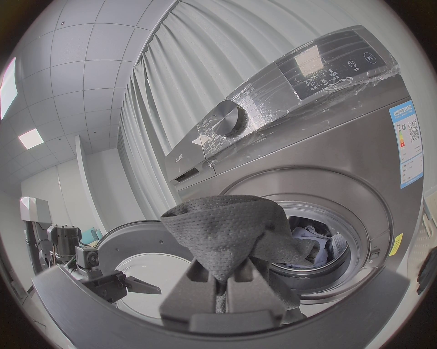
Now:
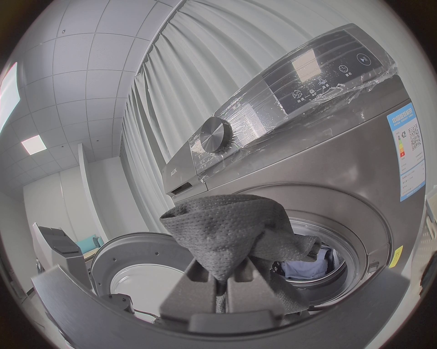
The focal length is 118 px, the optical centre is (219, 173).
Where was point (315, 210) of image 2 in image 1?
[323, 194]
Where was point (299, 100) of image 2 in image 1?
[312, 88]
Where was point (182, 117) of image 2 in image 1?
[183, 107]
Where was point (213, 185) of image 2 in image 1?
[221, 170]
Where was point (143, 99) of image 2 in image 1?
[142, 89]
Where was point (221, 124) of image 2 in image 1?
[235, 107]
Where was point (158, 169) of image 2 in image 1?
[156, 161]
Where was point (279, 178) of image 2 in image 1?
[290, 161]
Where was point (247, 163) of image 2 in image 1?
[259, 147]
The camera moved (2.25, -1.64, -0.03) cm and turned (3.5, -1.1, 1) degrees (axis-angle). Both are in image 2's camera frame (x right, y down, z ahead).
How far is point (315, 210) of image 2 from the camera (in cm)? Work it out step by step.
Same point in image 1: (323, 194)
Lens distortion: too large to triangulate
Depth by eye ≈ 13.8 cm
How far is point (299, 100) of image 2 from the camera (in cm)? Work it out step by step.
Same point in image 1: (312, 88)
Lens distortion: too large to triangulate
Depth by eye ≈ 10.4 cm
